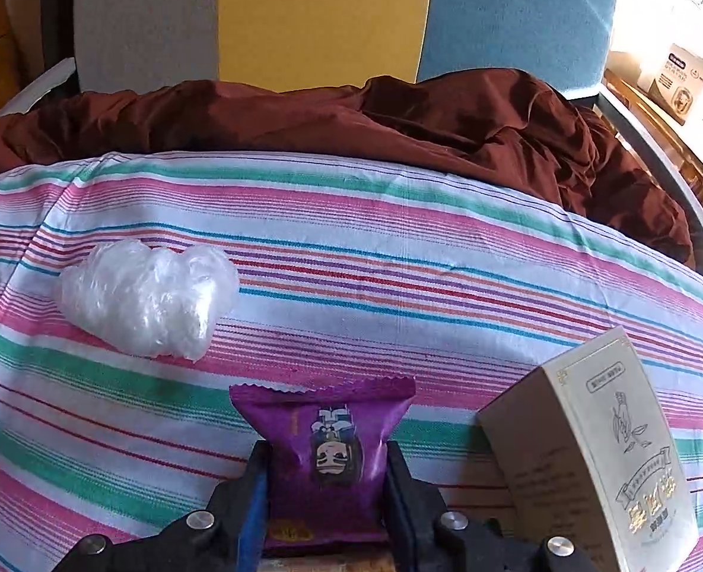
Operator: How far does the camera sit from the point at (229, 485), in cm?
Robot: 7.9 centimetres
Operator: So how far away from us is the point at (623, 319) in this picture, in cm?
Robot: 17.9 centimetres
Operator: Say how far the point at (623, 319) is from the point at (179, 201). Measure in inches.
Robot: 10.7 inches
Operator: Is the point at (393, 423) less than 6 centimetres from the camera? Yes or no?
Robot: no
